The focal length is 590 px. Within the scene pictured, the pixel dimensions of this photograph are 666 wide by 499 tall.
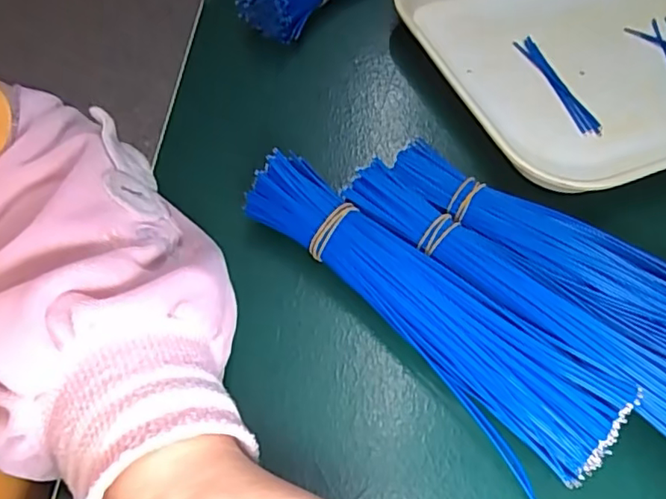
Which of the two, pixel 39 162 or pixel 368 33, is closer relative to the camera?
pixel 39 162

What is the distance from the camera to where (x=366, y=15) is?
0.41 metres

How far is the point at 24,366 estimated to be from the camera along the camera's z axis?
0.20m

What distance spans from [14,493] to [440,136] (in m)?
0.28

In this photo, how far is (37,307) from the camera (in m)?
0.20

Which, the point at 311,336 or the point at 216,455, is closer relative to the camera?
the point at 216,455

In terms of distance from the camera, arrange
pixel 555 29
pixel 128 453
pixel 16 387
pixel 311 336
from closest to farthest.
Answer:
pixel 128 453, pixel 16 387, pixel 311 336, pixel 555 29

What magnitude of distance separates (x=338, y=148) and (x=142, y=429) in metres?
0.21

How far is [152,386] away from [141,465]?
0.03 metres

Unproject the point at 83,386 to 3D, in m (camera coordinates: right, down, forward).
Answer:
(-0.078, 0.044, 0.199)

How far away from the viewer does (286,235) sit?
304 mm

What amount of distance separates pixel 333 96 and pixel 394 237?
13.1 centimetres

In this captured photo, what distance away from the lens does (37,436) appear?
214 millimetres

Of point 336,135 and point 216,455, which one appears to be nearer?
point 216,455

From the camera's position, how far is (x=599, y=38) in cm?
40.3

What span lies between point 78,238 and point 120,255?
0.062ft

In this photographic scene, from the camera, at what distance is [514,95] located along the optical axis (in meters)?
0.37

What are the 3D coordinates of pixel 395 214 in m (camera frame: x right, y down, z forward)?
(0.032, -0.018, 0.295)

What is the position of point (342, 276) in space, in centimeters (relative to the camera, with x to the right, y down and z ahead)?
(0.6, 1.3, 28.8)

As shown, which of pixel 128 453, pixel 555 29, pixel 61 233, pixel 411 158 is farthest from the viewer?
pixel 555 29

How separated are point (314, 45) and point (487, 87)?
0.385 ft

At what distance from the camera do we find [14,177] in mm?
245

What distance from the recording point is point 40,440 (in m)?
0.21
